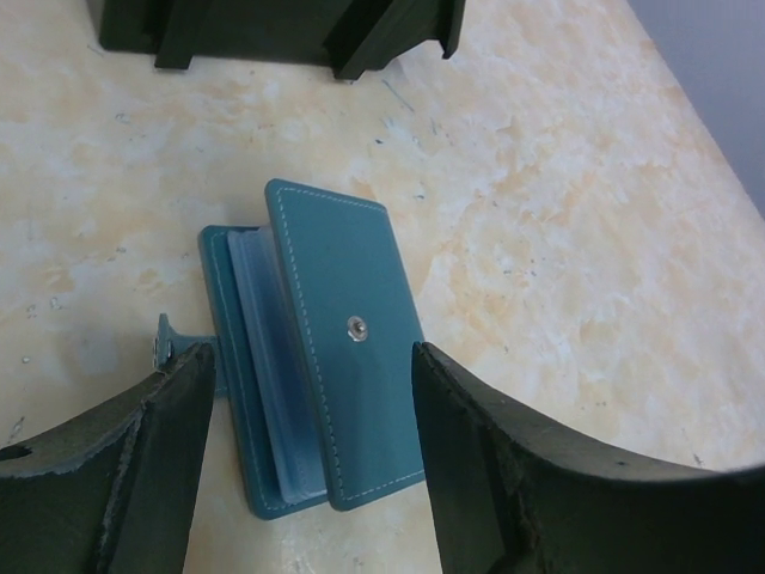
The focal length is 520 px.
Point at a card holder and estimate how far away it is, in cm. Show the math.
Location: (314, 316)
Edge pixels: (255, 227), (335, 507)
Size in the image = sqrt((335 - 255)**2 + (507 - 227)**2) = 291 px
Real size ~ 10.0 cm
Depth = focal length * real size / size in the image = 520 * 10.0 / 291 = 17.9 cm
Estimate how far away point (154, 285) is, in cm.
17.9
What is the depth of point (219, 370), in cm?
17.8
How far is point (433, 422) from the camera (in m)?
0.121
